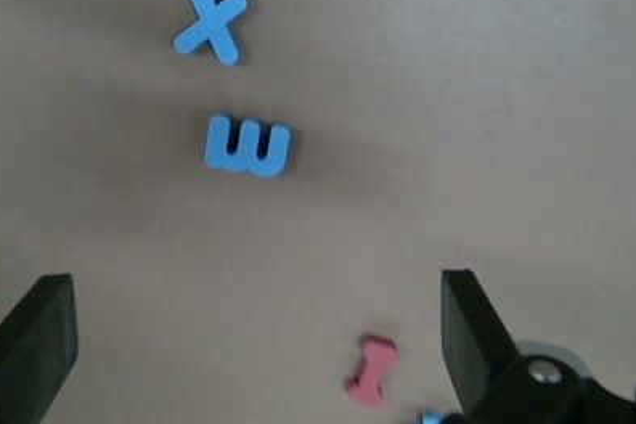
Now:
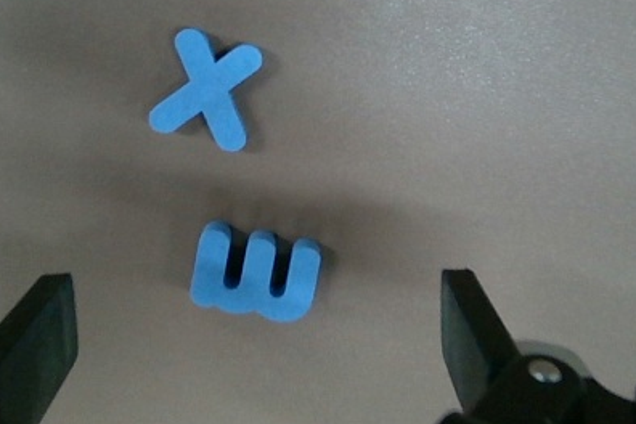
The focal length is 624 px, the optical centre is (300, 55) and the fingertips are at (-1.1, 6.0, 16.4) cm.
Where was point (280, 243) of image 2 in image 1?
[263, 126]
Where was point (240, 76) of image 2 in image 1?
[232, 14]
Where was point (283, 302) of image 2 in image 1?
[265, 163]
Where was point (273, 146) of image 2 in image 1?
[257, 61]
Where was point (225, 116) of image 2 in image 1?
[224, 41]
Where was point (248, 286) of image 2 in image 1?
[242, 153]
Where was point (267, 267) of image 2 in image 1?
[254, 141]
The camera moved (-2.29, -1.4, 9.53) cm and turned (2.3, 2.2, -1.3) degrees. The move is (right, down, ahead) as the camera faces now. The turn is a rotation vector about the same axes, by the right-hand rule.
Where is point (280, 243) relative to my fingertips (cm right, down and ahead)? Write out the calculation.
In image 1: (263, 126)
Lens distortion: small
With the camera's turn undone = (263, 126) rotated by (-2.3, -2.2, 1.3) degrees = (237, 151)
Shift in y = 151 − 243 = -92 px
Pixels from centre = 151 − 55 = 96 px
Depth = (focal length × move down − pixels from centre × move ahead) ÷ shift = (624 × (-1.4) − 96 × 9.53) ÷ (-92) = (-873.6 − 914.88) ÷ (-92) = -1788.48 ÷ (-92) = 19.4 cm
Right of the camera = (x − centre x) × depth ÷ focal length = (280 − 300) × 19.4 ÷ 624 = -0.6 cm
Down from the camera = (y − centre y) × depth ÷ focal length = (243 − 55) × 19.4 ÷ 624 = 5.8 cm
Offset = (right, down, depth) − fingertips = (-0.6, 5.8, 19.4) − (-1.1, 6.0, 16.4) = (0.5, -0.2, 3.0) cm
Between the fingers? no
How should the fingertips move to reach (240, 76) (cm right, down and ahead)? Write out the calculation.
In image 1: (232, 14)
Lens distortion: small
With the camera's turn undone = (232, 14) rotated by (-2.3, -2.2, 1.3) degrees = (208, 37)
Shift in y = 37 − 76 = -39 px
Pixels from centre = 37 − 55 = -18 px
Depth = (focal length × move down − pixels from centre × move ahead) ÷ shift = (624 × (-1.4) − (-18) × 9.53) ÷ (-39) = (-873.6 − (-171.54)) ÷ (-39) = -702.06 ÷ (-39) = 18.0 cm
Right of the camera = (x − centre x) × depth ÷ focal length = (240 − 300) × 18.0 ÷ 624 = -1.7 cm
Down from the camera = (y − centre y) × depth ÷ focal length = (76 − 55) × 18.0 ÷ 624 = 0.6 cm
Offset = (right, down, depth) − fingertips = (-1.7, 0.6, 18.0) − (-1.1, 6.0, 16.4) = (-0.6, -5.4, 1.6) cm
Between the fingers? no
